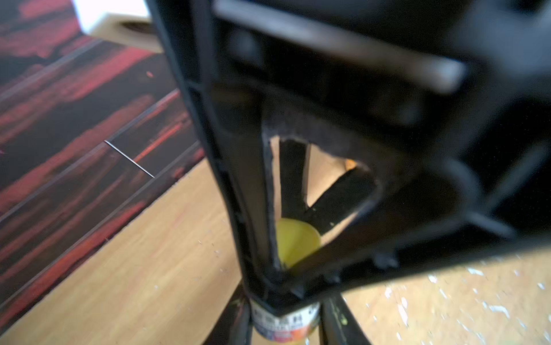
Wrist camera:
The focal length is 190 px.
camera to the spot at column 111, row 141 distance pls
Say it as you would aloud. three hundred fifty millimetres
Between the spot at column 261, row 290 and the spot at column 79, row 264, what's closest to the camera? the spot at column 261, row 290
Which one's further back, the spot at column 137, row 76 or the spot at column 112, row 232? the spot at column 112, row 232
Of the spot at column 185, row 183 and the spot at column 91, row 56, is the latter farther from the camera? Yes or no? no
